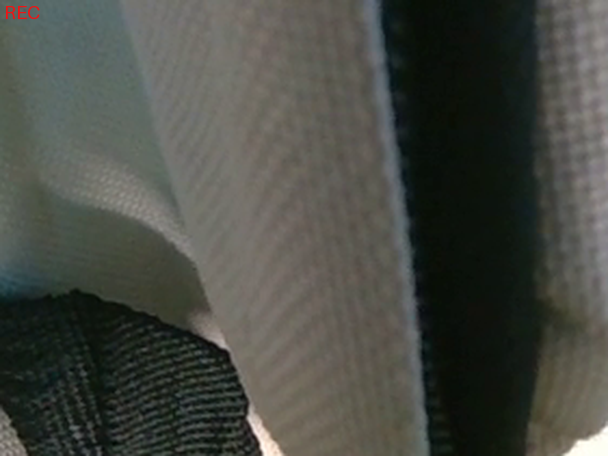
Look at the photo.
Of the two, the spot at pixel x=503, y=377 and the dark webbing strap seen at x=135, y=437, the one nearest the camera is the spot at pixel x=503, y=377.
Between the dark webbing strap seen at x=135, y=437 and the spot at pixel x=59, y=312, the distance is 2 cm.
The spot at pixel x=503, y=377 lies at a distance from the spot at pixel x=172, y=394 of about 8 cm.
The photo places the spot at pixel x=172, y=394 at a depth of 13 cm.
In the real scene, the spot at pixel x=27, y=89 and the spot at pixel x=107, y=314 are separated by 3 cm, point to point.
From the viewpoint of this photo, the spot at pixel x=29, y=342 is 12 cm away.
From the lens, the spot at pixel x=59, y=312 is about 12 cm away.
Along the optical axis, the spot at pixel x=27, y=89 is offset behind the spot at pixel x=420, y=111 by 6 cm.
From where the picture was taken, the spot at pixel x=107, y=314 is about 13 cm away.
